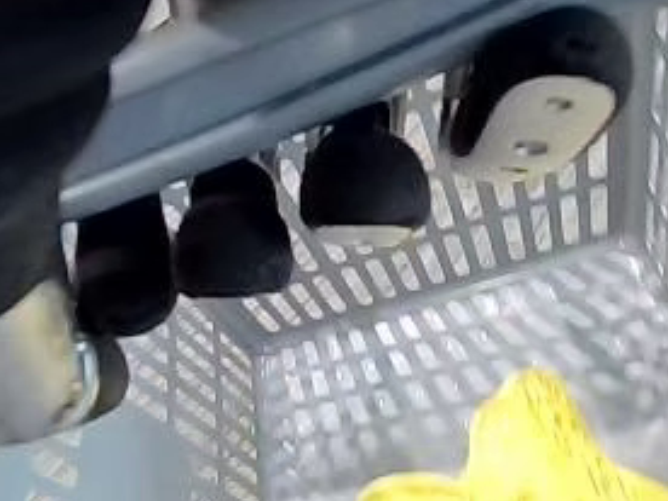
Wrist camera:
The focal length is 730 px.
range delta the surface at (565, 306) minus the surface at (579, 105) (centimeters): 29
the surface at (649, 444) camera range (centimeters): 33
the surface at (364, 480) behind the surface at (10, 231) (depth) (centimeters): 30
